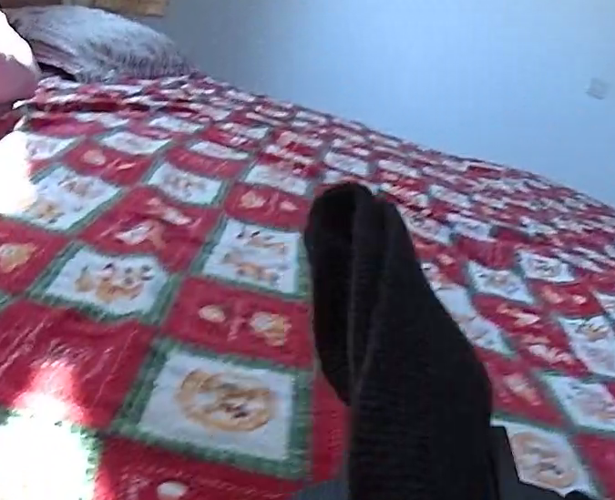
Which is at less depth: the spot at pixel [102, 239] or the spot at pixel [291, 243]?
A) the spot at pixel [102, 239] B) the spot at pixel [291, 243]
A) the spot at pixel [102, 239]
Which is at less depth: the spot at pixel [432, 483] or the spot at pixel [79, 485]?
A) the spot at pixel [432, 483] B) the spot at pixel [79, 485]
A) the spot at pixel [432, 483]
Which is at less depth: the spot at pixel [198, 196] or the spot at pixel [260, 2]?
A) the spot at pixel [260, 2] B) the spot at pixel [198, 196]
B) the spot at pixel [198, 196]
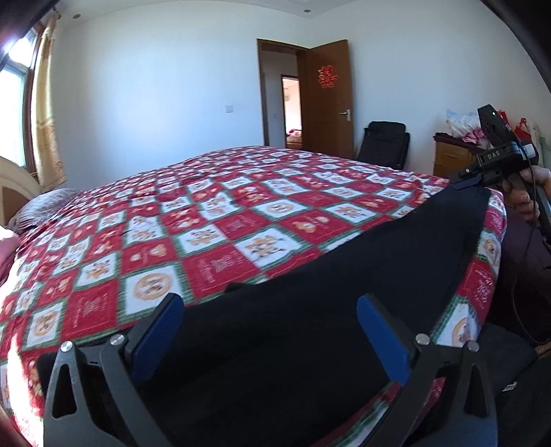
Which is at less depth: the spot at pixel [177, 320] or the spot at pixel [269, 132]?
A) the spot at pixel [177, 320] B) the spot at pixel [269, 132]
A) the spot at pixel [177, 320]
Which is at less depth: the spot at pixel [201, 128] or the spot at pixel [246, 393]?
A) the spot at pixel [201, 128] B) the spot at pixel [246, 393]
B) the spot at pixel [246, 393]
Which is at less depth: the spot at pixel [122, 155] or the spot at pixel [262, 101]?
A) the spot at pixel [122, 155] B) the spot at pixel [262, 101]
A) the spot at pixel [122, 155]
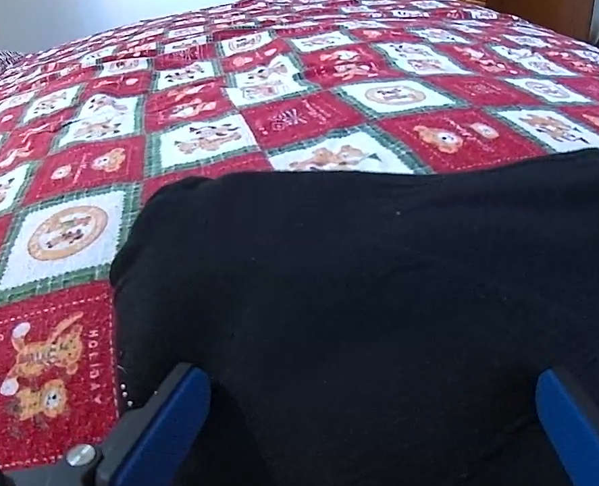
Which is at less depth: the spot at pixel [510, 142] or the spot at pixel [449, 337]?
A) the spot at pixel [449, 337] B) the spot at pixel [510, 142]
A) the spot at pixel [449, 337]
Which is at less depth: the spot at pixel [109, 5] or the spot at pixel [275, 407]?
A) the spot at pixel [109, 5] B) the spot at pixel [275, 407]
B) the spot at pixel [275, 407]
Which is at less depth: the spot at pixel [138, 317] or the spot at pixel [70, 174]?
A) the spot at pixel [70, 174] B) the spot at pixel [138, 317]
B) the spot at pixel [138, 317]
